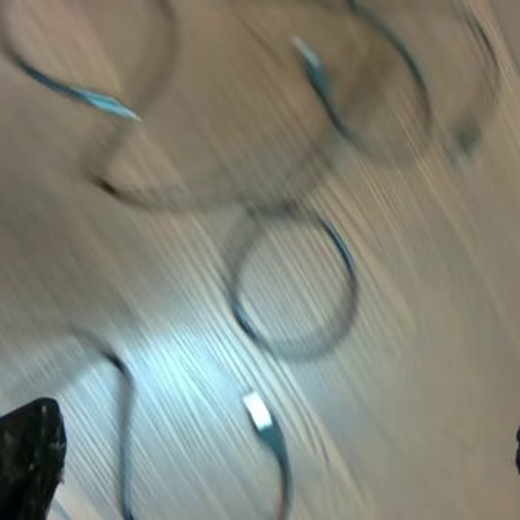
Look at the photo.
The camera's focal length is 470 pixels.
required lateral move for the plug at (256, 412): left
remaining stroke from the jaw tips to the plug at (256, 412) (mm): 197
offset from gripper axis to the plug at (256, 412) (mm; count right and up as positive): (-31, -186)
